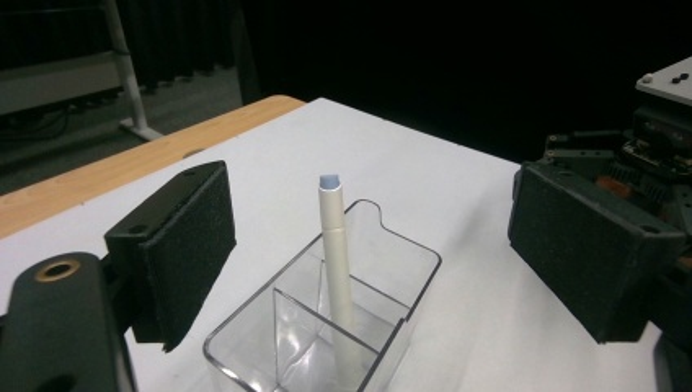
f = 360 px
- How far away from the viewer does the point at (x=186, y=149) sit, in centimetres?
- Roughly 48.0 cm.
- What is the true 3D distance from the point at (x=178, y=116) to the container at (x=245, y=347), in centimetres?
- Roughly 209.2 cm.
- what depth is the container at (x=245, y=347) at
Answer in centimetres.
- Roughly 16.4 cm.
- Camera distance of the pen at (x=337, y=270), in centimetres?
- Roughly 19.7 cm.
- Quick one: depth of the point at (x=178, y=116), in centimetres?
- Roughly 198.3 cm.
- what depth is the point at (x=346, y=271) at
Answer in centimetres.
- Roughly 20.0 cm.
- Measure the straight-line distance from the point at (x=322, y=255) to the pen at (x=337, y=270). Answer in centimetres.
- Roughly 1.6 cm.
